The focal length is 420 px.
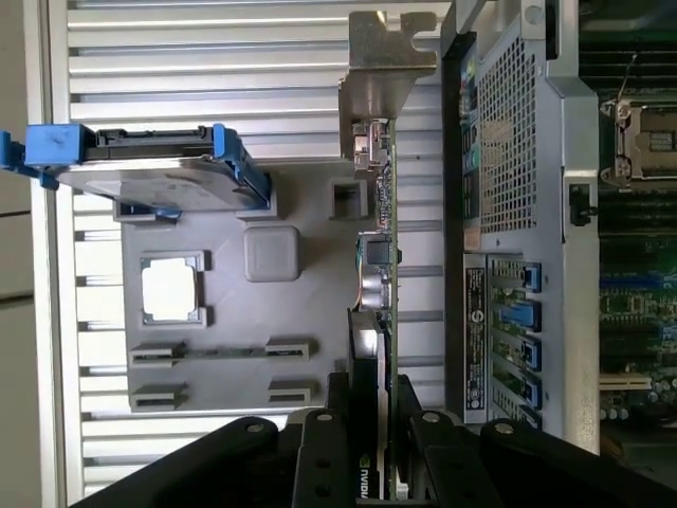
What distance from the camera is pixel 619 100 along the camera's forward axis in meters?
0.337

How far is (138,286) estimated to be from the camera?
0.348 meters

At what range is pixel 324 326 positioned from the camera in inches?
14.00

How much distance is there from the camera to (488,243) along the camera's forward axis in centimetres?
28.7

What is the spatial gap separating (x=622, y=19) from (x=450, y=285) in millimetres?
253

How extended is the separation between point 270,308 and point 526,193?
0.218 metres

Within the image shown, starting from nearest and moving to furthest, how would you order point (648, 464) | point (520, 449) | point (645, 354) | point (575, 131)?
point (520, 449)
point (575, 131)
point (648, 464)
point (645, 354)

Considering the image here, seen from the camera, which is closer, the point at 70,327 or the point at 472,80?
the point at 472,80

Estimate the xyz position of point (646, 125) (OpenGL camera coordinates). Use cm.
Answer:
(25.2, 10.9, -33.8)

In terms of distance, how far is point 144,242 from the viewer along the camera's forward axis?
35.0cm

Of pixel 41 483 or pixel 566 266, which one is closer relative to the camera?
pixel 566 266

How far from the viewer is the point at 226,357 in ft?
1.132

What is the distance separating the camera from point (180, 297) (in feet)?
1.109

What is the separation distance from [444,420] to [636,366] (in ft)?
1.050

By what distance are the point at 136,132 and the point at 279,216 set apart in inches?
5.55

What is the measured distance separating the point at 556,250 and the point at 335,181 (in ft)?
0.557

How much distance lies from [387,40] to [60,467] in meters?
0.430

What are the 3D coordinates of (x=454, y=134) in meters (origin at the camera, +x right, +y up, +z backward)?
(0.094, 0.101, -0.340)

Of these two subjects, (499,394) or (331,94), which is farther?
(331,94)

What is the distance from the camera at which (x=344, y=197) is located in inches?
13.33

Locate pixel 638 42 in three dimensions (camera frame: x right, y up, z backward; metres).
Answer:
(0.245, 0.177, -0.339)

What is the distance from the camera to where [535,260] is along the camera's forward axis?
8.63 inches

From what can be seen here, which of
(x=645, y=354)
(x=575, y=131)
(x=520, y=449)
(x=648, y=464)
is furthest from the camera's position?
(x=645, y=354)
